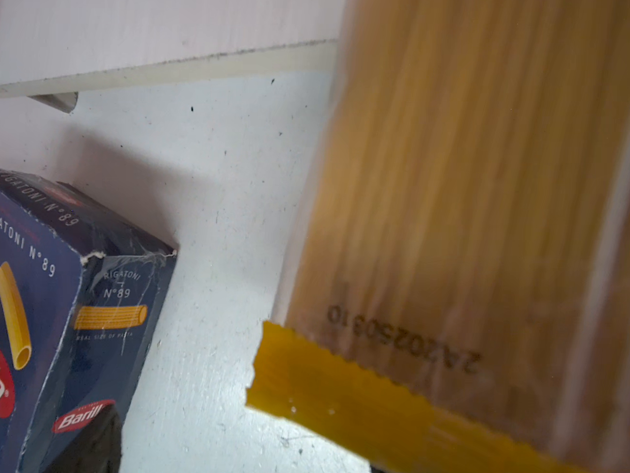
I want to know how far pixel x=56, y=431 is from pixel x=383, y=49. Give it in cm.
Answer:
22.0 cm
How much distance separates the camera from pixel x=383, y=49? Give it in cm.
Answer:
7.3 cm
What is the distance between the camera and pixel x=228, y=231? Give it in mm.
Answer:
183 mm
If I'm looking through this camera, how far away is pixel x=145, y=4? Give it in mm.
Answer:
129 mm
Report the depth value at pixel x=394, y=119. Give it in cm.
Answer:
6.9 cm
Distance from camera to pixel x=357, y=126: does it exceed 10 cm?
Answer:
no
